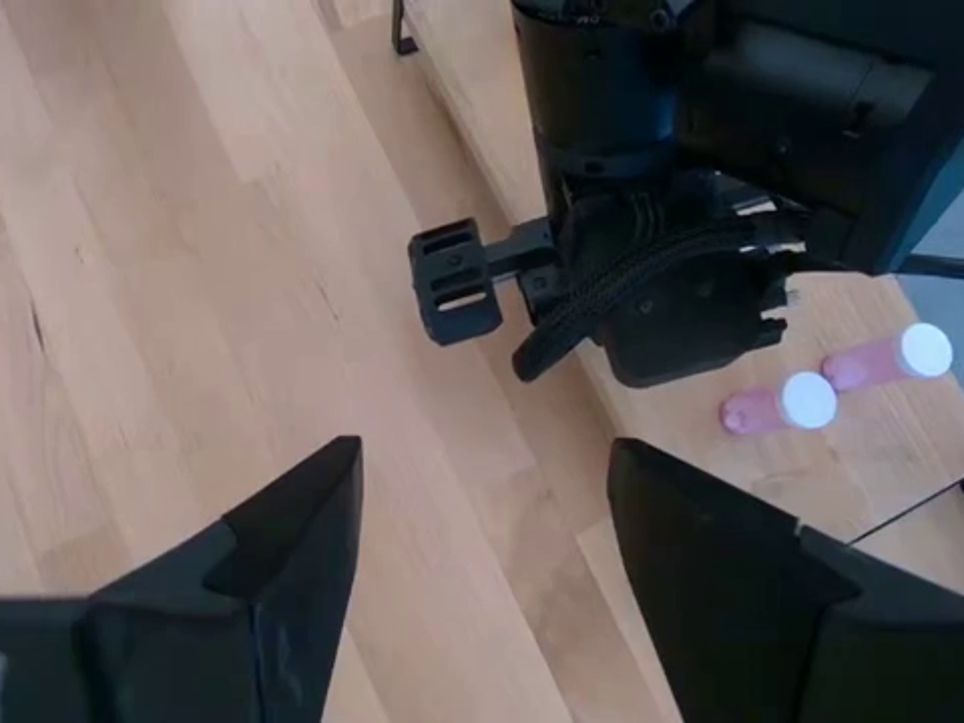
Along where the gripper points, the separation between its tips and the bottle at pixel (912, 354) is 19.6 centimeters.
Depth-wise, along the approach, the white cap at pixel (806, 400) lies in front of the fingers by 17.7 centimeters.
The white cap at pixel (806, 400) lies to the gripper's right.
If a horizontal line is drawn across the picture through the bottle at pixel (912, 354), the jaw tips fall below it.
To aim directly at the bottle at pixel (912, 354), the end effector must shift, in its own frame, down.
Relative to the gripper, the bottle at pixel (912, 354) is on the right.
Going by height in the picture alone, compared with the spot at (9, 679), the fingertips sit higher.
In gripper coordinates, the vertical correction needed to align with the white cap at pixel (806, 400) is 7.1 centimeters down.
